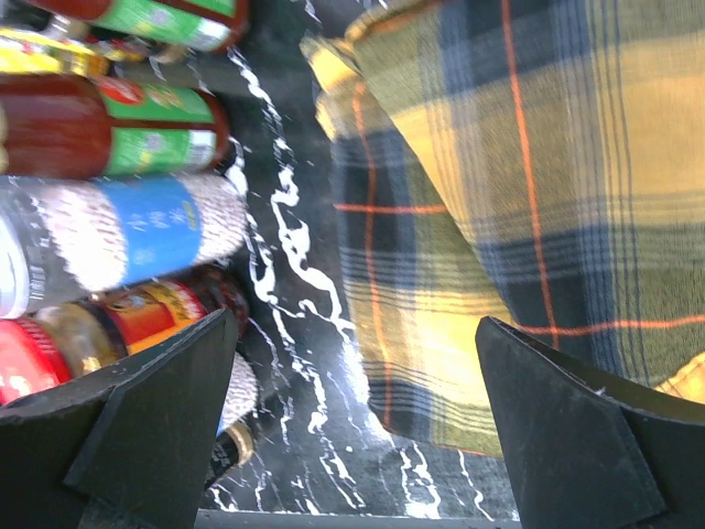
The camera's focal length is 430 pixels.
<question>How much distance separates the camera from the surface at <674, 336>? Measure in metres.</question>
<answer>0.155 metres.</answer>
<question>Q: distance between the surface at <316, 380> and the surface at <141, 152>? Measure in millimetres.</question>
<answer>179 millimetres.</answer>
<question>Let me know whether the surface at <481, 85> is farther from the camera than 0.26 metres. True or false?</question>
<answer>False.</answer>
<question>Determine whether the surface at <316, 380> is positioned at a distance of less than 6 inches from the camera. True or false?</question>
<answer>False.</answer>
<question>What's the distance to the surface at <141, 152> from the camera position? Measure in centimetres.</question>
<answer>23.0 centimetres.</answer>
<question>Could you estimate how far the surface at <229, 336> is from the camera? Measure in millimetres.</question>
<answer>143 millimetres.</answer>
